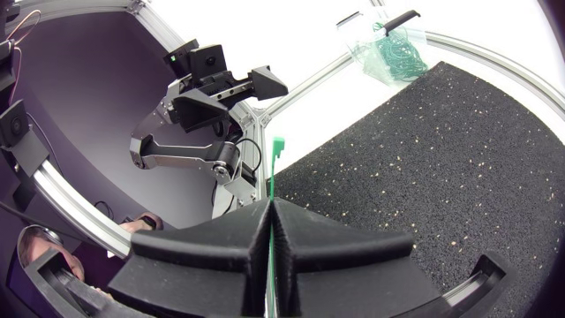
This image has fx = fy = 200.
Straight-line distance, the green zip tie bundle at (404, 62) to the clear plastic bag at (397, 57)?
about 24 mm

